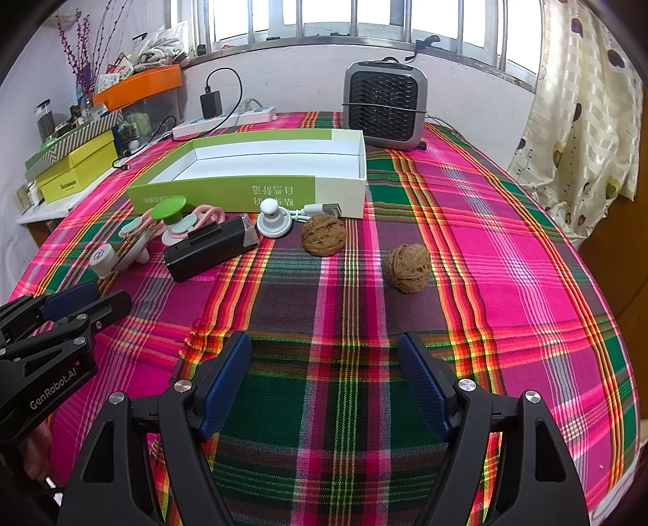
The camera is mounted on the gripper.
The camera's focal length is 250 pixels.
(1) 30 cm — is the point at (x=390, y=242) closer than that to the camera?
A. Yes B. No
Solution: A. Yes
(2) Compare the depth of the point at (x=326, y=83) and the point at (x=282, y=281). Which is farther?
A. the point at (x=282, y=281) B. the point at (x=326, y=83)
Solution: B. the point at (x=326, y=83)
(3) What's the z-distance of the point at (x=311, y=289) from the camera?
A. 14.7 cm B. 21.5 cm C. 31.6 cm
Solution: A. 14.7 cm
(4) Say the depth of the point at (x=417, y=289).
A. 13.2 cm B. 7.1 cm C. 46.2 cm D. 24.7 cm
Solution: A. 13.2 cm
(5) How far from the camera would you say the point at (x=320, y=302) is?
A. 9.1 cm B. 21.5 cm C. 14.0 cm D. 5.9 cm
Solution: C. 14.0 cm
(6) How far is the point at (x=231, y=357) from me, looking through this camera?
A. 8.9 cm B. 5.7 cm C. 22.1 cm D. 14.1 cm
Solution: A. 8.9 cm
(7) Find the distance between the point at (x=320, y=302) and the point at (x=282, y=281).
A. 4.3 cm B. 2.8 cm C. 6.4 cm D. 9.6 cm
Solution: B. 2.8 cm
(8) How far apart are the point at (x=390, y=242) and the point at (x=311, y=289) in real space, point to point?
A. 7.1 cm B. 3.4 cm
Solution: A. 7.1 cm
